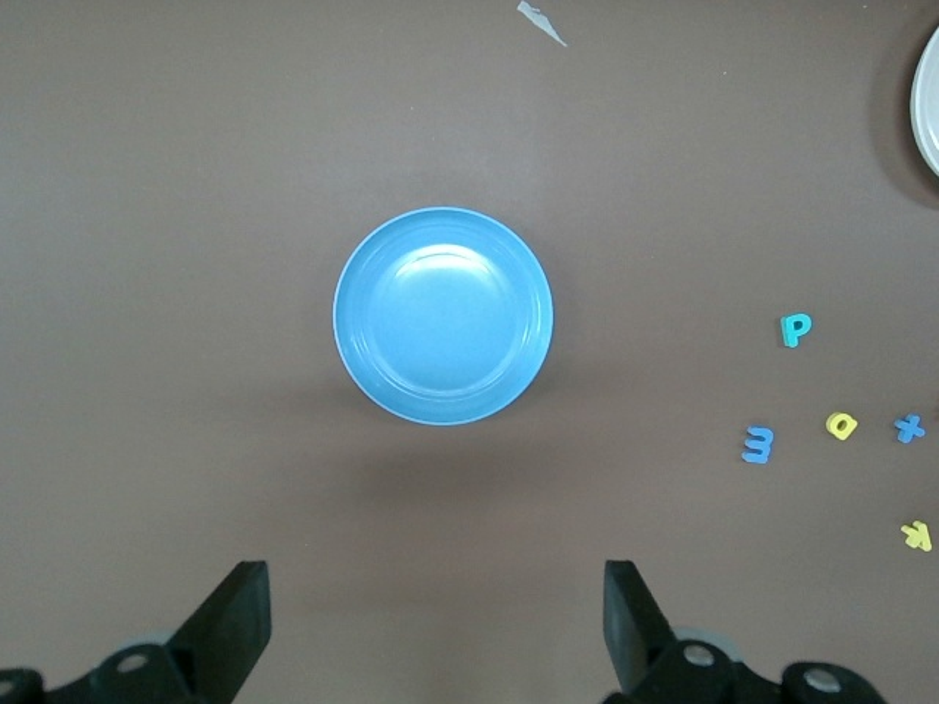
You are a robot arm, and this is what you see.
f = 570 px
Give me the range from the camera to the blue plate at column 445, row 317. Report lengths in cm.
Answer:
53.0 cm
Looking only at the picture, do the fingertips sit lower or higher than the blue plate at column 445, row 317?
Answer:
lower
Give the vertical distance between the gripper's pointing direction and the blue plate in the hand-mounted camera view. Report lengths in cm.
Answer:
up: 6.8 cm
